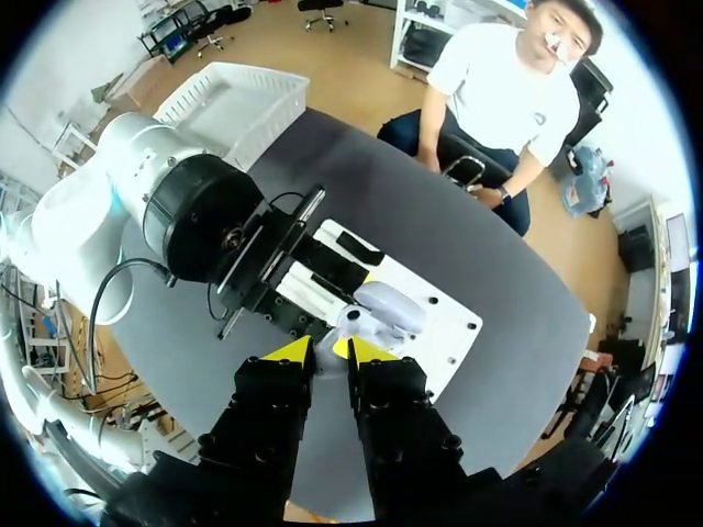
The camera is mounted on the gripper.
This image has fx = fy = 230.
The point at (235,99) has a depth from the camera of 430 millimetres.
The z-distance from the camera to the point at (529,175) is 564 millimetres.
In camera coordinates, the point at (208,331) has a depth of 323 millimetres.
